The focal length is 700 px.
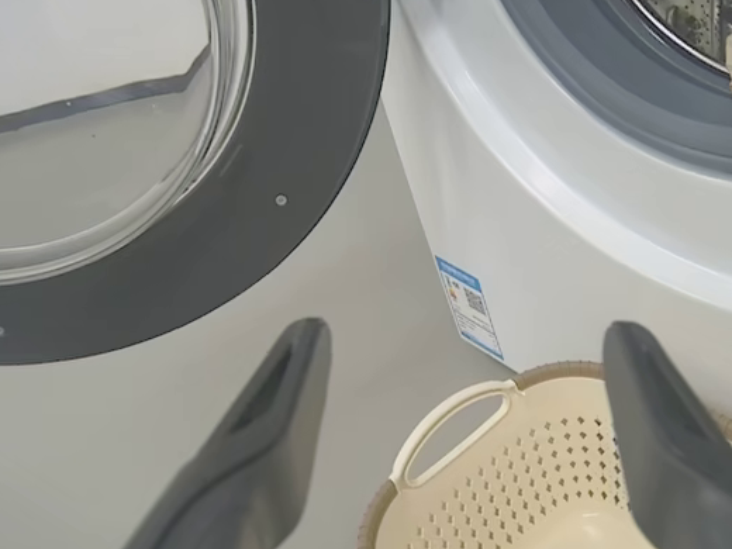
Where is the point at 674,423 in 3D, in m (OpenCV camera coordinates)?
(0.037, 0.018, 0.079)

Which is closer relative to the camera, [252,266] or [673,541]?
[673,541]

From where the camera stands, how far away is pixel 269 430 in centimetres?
8.6

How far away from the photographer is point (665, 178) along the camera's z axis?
0.397 meters

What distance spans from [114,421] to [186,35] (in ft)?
1.862

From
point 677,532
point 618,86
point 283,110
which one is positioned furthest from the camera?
point 283,110

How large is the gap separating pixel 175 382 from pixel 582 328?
54.3 cm

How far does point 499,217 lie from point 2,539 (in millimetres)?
607

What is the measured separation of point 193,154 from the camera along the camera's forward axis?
466 millimetres

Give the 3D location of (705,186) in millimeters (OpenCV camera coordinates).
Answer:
(193, -50, 375)

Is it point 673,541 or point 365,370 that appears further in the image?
point 365,370

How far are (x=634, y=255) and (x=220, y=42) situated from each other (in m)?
0.294

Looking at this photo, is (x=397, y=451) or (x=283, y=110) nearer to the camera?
(x=283, y=110)

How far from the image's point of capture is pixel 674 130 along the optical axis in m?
0.376

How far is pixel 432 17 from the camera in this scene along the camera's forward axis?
0.497 meters

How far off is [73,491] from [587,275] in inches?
23.64

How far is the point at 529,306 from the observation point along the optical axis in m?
0.580

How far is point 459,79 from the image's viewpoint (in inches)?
19.85

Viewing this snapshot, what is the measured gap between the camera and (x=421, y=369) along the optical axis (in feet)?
2.529

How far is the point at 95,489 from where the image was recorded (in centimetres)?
76.5

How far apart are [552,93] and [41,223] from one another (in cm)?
33.8

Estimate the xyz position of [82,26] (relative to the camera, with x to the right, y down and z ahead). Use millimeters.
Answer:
(-155, -136, 398)

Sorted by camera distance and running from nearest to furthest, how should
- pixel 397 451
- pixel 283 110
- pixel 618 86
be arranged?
1. pixel 618 86
2. pixel 283 110
3. pixel 397 451
